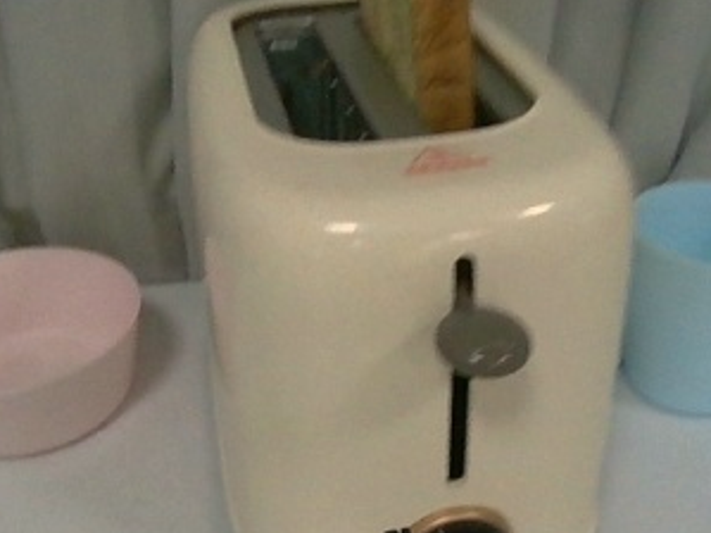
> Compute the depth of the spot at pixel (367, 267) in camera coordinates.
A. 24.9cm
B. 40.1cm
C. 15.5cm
A
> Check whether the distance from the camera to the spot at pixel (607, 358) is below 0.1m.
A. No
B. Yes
A
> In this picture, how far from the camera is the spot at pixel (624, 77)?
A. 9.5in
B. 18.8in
B
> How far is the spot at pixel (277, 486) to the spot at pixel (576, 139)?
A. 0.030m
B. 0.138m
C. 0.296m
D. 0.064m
B
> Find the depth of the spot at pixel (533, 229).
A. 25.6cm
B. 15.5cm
A
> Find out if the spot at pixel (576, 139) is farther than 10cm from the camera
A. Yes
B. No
A
